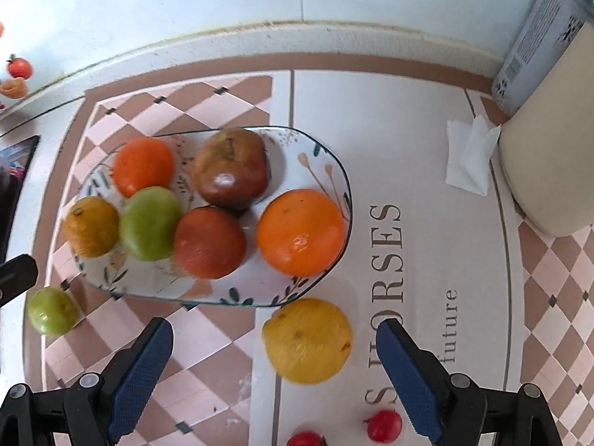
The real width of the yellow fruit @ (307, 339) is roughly 6 centimetres.
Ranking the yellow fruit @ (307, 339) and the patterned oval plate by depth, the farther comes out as the patterned oval plate.
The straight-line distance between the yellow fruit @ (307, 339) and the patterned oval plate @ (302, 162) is 15 centimetres.
